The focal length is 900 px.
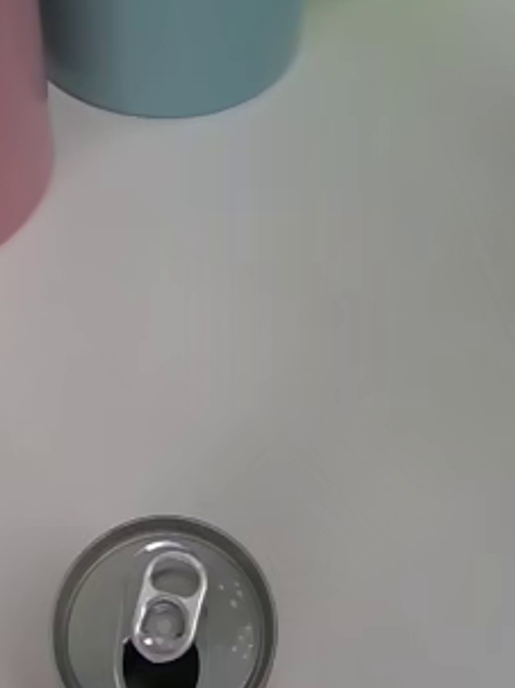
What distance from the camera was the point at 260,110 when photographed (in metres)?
0.450

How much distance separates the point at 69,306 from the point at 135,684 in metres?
0.200

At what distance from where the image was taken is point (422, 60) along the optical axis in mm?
480

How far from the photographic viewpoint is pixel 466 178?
433 millimetres

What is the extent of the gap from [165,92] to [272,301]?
12.3 centimetres

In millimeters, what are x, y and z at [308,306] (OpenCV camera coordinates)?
(22, -17, 385)

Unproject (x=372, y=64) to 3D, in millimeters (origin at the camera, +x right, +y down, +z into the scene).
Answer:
(62, -151, 475)

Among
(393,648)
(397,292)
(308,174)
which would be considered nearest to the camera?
(393,648)

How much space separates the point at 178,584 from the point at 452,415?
0.176 meters

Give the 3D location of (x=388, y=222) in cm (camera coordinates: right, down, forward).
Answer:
(6.1, -5.7, 41.4)

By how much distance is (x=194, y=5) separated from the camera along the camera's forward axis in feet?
1.263

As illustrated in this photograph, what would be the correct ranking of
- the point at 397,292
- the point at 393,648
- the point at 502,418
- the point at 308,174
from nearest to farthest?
the point at 393,648 → the point at 502,418 → the point at 397,292 → the point at 308,174

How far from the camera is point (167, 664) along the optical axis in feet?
0.687

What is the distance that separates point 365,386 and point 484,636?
0.102 meters

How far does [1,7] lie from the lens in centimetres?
30.7

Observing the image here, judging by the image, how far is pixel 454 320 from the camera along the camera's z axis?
386mm

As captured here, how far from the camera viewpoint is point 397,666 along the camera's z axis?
309 millimetres

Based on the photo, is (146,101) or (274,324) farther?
(146,101)

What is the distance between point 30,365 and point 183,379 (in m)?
0.062

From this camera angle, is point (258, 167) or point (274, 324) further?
point (258, 167)

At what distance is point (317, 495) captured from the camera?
339 millimetres

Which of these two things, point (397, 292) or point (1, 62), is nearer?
point (1, 62)

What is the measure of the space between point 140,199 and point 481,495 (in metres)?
0.198
